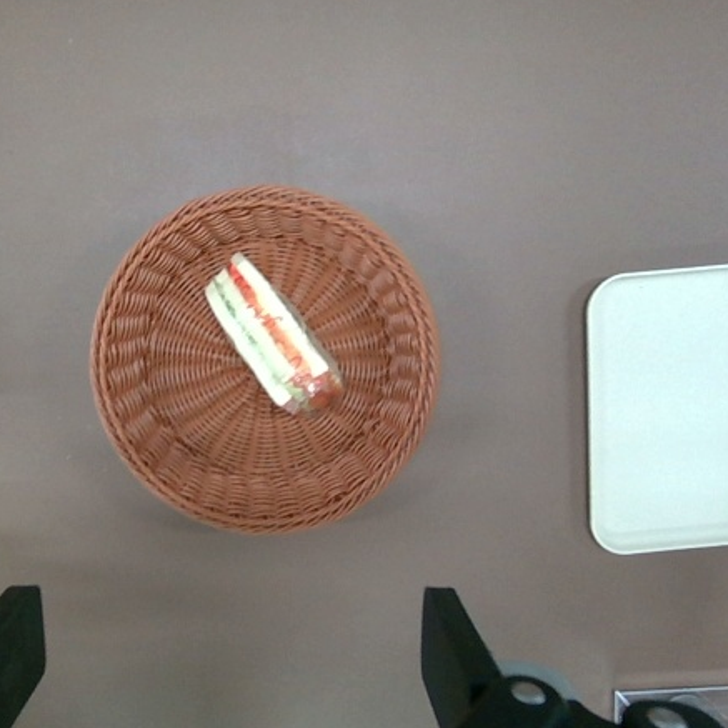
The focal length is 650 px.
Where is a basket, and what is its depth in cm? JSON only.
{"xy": [149, 415], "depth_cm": 58.6}
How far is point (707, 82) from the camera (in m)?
0.56
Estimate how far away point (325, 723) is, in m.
0.65
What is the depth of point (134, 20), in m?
0.56
